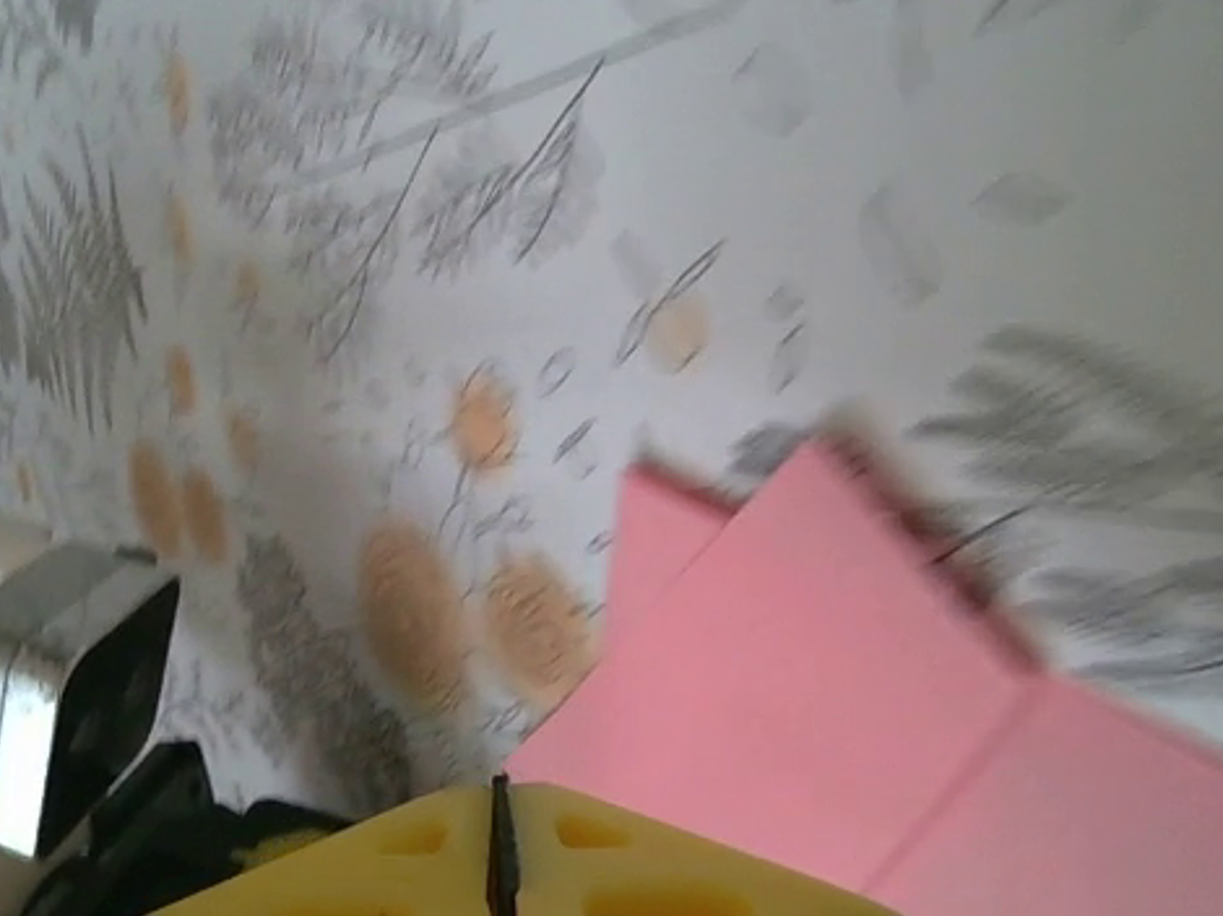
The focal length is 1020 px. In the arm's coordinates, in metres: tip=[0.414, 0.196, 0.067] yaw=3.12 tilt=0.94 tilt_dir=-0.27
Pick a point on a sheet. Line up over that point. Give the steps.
Sheet: pixel (899, 703)
Spot straight below the gripper: (854, 656)
Gap right in the image ≈ 0.006 m
Gap up in the image ≈ -0.004 m
Image right, in the arm's axes = (cos(yaw), sin(yaw)) = (cos(3.12), sin(3.12)) = (-1.000, 0.022)
Image up, in the arm's axes = (-sin(yaw), cos(yaw)) = (-0.022, -1.000)
Move = gap right * image right + gap up * image up = 0.006 * (-1.000, 0.022) + (-0.004) * (-0.022, -1.000) = (-0.006, 0.004) m
Goal = tip + move = (0.414, 0.196) + (-0.006, 0.004) = (0.408, 0.200) m
Length of the move = sqrt((-0.006)^2 + 0.004^2) = 0.007 m
Already lined up (within 0.02 m)? 0.007 < 0.02, so yes
